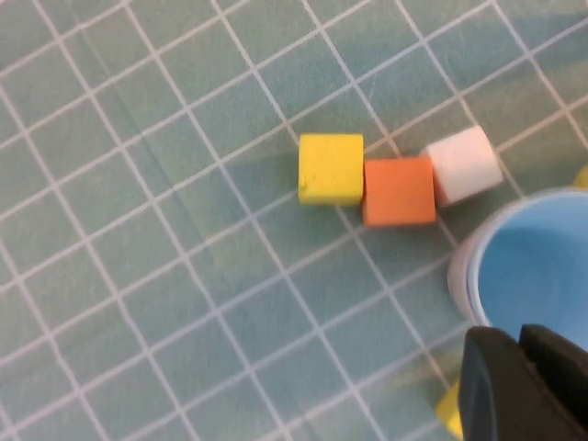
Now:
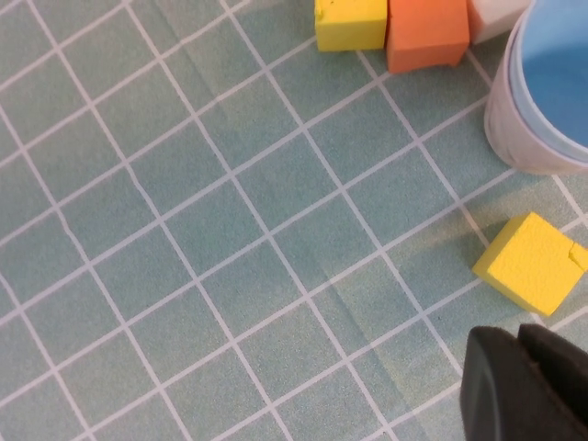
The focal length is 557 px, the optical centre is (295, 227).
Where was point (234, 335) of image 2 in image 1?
out of view
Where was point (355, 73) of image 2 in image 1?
[333, 224]
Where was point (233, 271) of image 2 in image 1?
[216, 405]
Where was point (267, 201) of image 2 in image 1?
[250, 339]
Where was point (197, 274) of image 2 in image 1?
[182, 404]
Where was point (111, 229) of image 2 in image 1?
[102, 360]
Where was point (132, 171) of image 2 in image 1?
[123, 305]
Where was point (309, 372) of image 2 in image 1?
out of view
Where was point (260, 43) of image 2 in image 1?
[247, 190]
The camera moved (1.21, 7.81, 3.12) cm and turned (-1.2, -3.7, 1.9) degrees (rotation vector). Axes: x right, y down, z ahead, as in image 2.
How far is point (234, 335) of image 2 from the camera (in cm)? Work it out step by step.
In image 1: out of view, so can't triangulate
Depth ≈ 31.1 cm
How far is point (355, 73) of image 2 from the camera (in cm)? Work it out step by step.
In image 1: (333, 224)
Lens distortion: small
Corrected for the turn = (333, 224) rotated by (1.2, 3.7, -1.9) degrees = (369, 210)
Disparity in y = 210 - 73 = 137 px
Pixels from centre = 210 - 227 = -17 px
Depth = (focal length × move down - pixels from centre × move ahead) / disparity = (557 × 7.81 - (-17) × 3.12) / 137 = (4350.17 - (-53.04)) / 137 = 4403.21 / 137 = 32.1 cm
